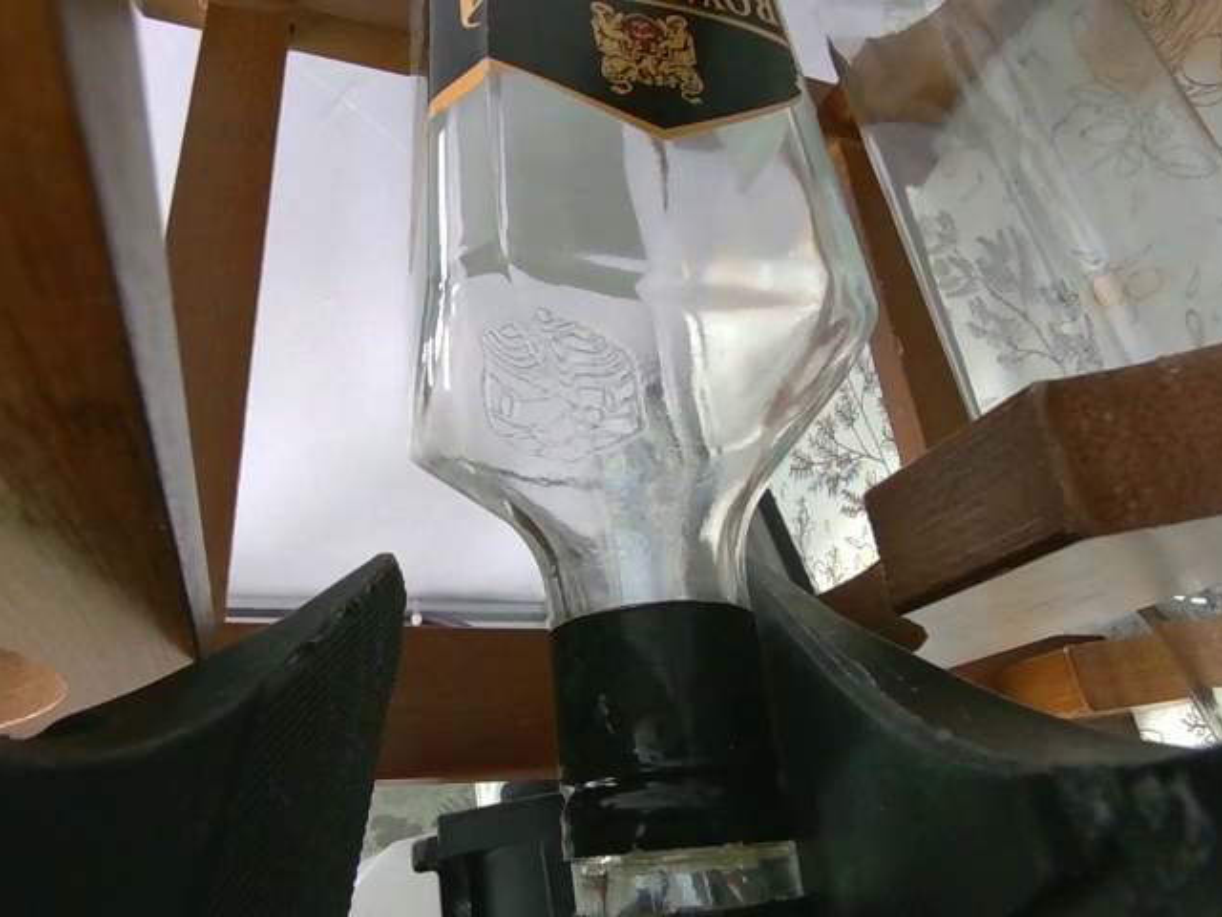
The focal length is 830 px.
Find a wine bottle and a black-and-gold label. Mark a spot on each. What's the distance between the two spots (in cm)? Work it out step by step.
Wine bottle: at (640, 277), depth ≈ 11.4 cm
Black-and-gold label: at (674, 62), depth ≈ 12.4 cm
Difference across the image ≈ 3.5 cm
Depth difference = 12.4 - 11.4 = 1.0 cm
Distance = √(difference across the image² + depth difference²) = √(3.5² + 1.0²) = 3.6 cm
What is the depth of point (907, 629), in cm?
10.5
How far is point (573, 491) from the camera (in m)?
0.12
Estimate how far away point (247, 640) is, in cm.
10.2
